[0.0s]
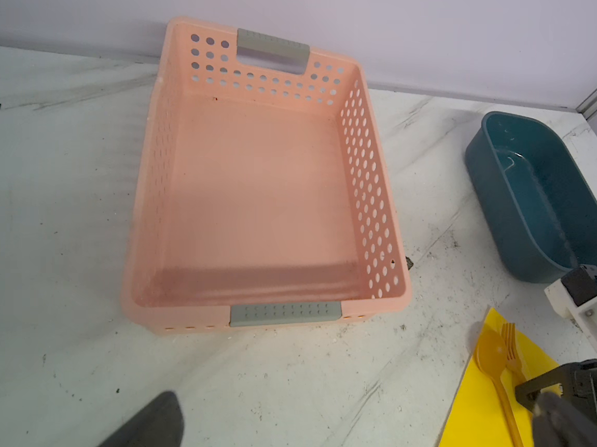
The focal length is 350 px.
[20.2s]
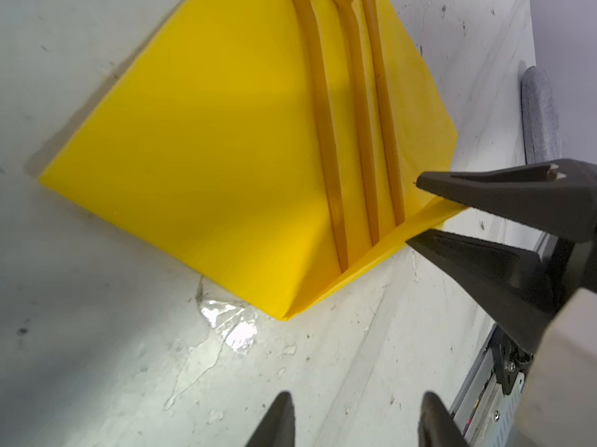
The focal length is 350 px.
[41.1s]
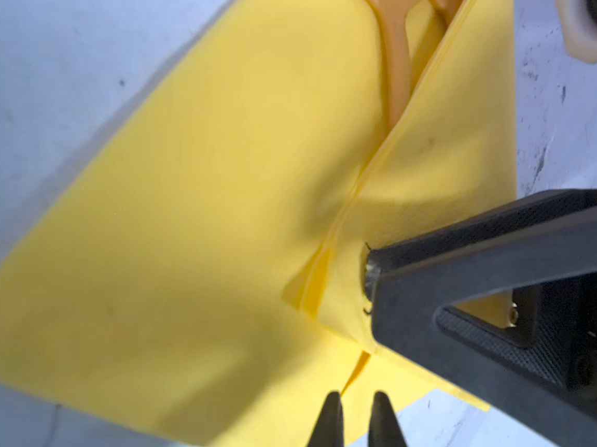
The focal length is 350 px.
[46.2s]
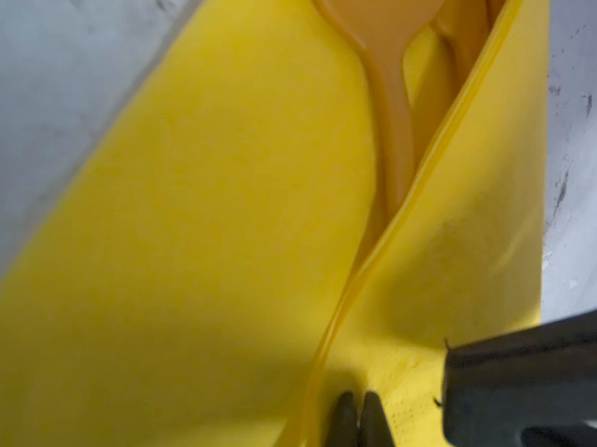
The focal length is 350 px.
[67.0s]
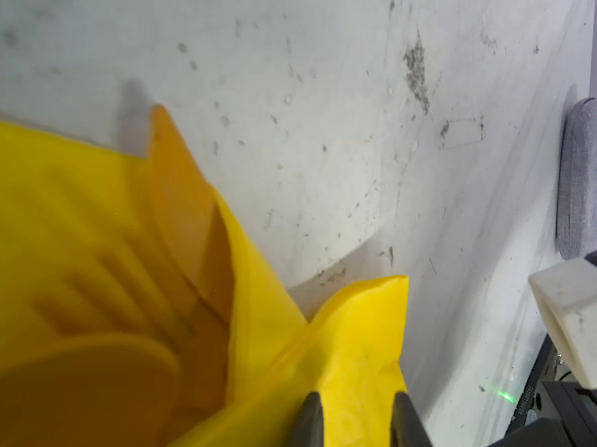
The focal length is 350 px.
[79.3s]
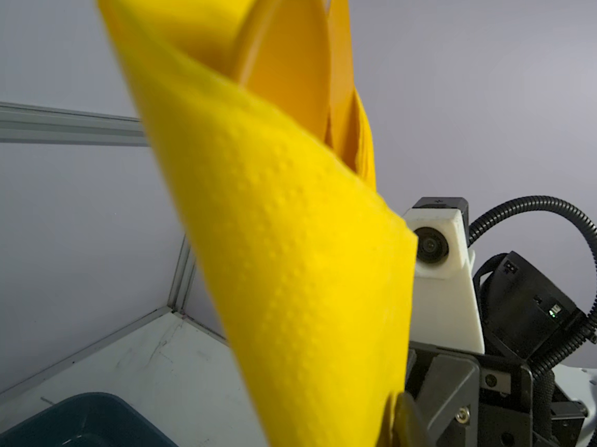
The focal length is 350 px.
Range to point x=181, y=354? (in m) I'd say 0.758 metres.
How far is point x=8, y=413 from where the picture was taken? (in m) Around 0.572 metres.
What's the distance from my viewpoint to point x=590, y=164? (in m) Estimated at 0.515 metres.
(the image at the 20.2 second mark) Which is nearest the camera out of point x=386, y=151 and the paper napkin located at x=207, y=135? The paper napkin located at x=207, y=135, I think.
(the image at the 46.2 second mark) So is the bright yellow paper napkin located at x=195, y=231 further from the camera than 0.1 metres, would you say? nope
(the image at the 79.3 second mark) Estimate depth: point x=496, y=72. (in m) Close to 0.551 metres.
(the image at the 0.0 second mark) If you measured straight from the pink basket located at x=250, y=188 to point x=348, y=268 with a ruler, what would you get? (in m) 0.133 metres or so.
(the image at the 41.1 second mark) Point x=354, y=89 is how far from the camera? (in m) I'd say 0.103 metres.
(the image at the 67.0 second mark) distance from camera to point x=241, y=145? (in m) That's 0.093 metres.
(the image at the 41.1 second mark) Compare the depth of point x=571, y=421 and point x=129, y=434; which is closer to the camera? Point x=571, y=421 is closest.
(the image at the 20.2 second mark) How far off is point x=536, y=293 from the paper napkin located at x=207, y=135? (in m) About 0.155 metres, straight-line.
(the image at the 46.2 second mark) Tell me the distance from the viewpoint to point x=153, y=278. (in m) The depth is 0.068 metres.
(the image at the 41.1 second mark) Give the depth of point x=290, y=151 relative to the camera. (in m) Point x=290, y=151 sits about 0.099 metres away.
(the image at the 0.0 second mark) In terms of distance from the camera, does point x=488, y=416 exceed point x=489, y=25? nope
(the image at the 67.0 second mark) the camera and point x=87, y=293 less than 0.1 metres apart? yep
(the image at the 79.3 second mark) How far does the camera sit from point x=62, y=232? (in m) Roughly 0.587 metres.
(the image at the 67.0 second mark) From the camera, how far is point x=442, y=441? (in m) 0.210 metres from the camera.
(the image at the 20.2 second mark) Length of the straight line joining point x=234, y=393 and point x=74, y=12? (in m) Around 0.134 metres, point to point.
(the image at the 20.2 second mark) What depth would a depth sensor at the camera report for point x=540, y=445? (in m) 0.076 metres, roughly.
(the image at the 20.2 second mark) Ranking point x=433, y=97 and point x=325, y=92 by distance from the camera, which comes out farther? Point x=433, y=97 is the farther one.
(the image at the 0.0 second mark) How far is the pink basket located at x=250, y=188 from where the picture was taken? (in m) Somewhere near 0.396 metres.
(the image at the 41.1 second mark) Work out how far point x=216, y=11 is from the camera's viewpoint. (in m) Estimated at 0.087 metres.
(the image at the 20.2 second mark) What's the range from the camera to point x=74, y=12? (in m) Roughly 0.117 metres.
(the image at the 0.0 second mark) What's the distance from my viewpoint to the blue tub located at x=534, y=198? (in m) That's 0.497 metres.
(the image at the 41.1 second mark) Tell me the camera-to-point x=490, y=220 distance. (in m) It's roughly 0.101 metres from the lens.
